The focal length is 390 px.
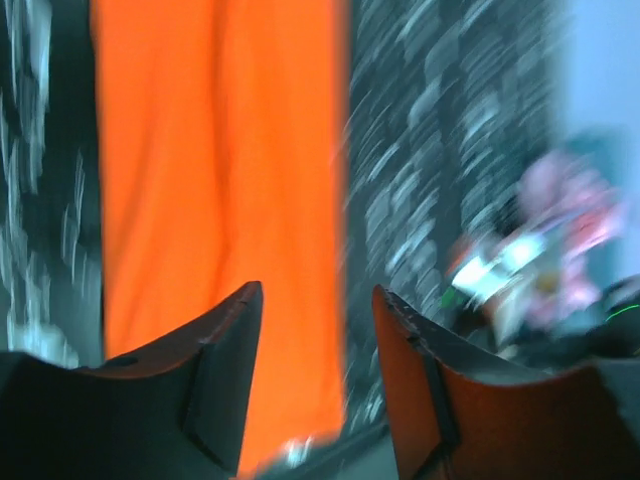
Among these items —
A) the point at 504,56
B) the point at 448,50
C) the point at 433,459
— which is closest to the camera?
the point at 433,459

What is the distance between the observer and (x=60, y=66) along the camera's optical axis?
0.772ft

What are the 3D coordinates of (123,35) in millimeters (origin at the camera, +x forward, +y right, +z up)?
(251, -126, 131)

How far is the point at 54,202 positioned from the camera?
0.790 feet

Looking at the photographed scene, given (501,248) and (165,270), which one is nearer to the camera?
(165,270)

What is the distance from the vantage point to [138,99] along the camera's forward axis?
0.849 feet

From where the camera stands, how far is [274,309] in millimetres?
344

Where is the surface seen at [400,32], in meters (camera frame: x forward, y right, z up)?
(0.404, 0.083, 0.215)

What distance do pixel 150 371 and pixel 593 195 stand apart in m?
0.734

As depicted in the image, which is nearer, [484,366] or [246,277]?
[484,366]

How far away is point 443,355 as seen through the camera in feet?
0.269

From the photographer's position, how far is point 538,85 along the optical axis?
599 mm

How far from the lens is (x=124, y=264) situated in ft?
0.878

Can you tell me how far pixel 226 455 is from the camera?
3.77 inches

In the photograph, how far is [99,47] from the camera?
24.5 centimetres

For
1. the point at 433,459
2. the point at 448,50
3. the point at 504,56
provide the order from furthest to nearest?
the point at 504,56 → the point at 448,50 → the point at 433,459

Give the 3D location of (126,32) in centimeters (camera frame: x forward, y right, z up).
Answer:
(25.2, -12.5, 13.3)

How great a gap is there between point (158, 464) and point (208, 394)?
1.9 centimetres

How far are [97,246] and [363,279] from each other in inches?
9.83

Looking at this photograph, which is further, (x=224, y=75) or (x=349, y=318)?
(x=349, y=318)

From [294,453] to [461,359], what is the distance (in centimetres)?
35.8

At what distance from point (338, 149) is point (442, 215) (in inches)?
7.19

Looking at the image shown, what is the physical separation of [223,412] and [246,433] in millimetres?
280
